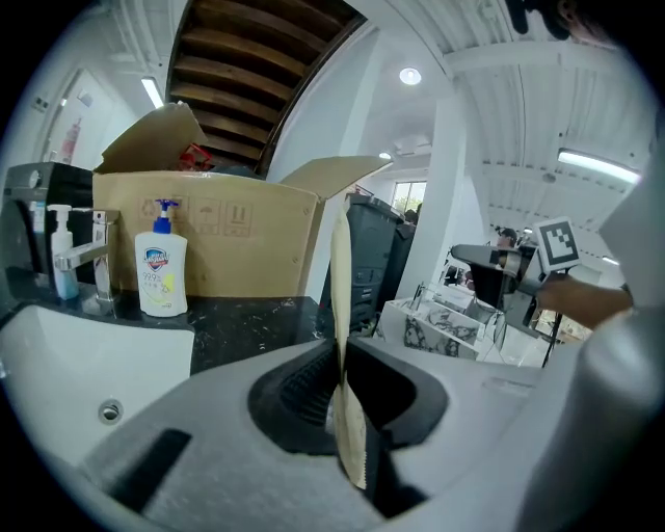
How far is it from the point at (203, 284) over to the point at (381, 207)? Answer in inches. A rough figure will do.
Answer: approximately 36 in
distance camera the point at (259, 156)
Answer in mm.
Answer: approximately 1589 mm
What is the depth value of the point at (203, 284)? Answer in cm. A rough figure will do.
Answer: approximately 28 cm
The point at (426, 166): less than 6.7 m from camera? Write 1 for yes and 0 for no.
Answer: 1
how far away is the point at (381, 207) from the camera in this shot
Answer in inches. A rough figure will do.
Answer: approximately 36 in
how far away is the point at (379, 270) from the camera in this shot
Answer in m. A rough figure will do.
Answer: approximately 1.12 m
